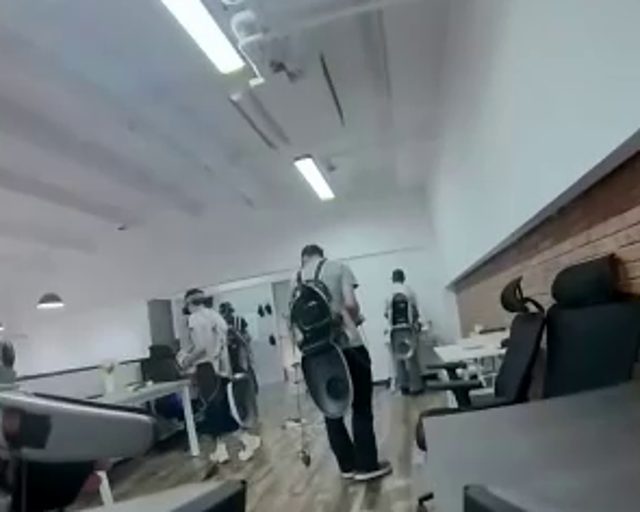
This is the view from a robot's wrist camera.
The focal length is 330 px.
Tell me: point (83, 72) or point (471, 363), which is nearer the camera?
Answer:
point (471, 363)
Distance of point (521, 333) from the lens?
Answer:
4.8 feet
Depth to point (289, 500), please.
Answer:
5.8 feet
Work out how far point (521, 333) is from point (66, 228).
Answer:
19.8 feet
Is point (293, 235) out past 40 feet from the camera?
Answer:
nope
